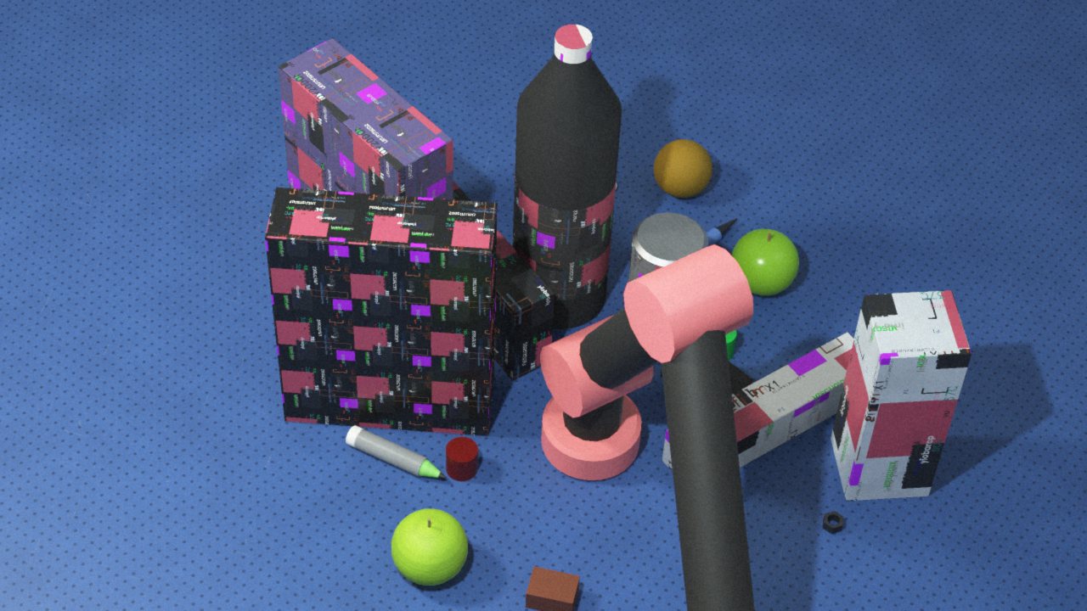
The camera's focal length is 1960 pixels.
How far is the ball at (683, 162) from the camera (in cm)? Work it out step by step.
True size: about 5.6 cm
Edges: (683, 139), (683, 198)
Size in pixels = 198 - 139 = 59 px
Distance from the camera = focal length * true size / size in pixels = 1960 * 5.6 / 59 = 186.0 cm
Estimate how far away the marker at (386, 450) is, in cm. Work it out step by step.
True size: about 9.3 cm
Edges: (348, 433), (445, 477)
Size in pixels = sqrt((445 - 348)^2 + (477 - 433)^2) = 107 px
Distance from the camera = focal length * true size / size in pixels = 1960 * 9.3 / 107 = 170.4 cm
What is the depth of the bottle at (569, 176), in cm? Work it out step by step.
True size: about 8.6 cm
Edges: (514, 175), (615, 178)
Size in pixels = sqrt((615 - 514)^2 + (178 - 175)^2) = 101 px
Distance from the camera = focal length * true size / size in pixels = 1960 * 8.6 / 101 = 166.9 cm
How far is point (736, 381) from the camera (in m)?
1.716
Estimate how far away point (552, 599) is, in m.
1.567
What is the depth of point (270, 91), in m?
1.983
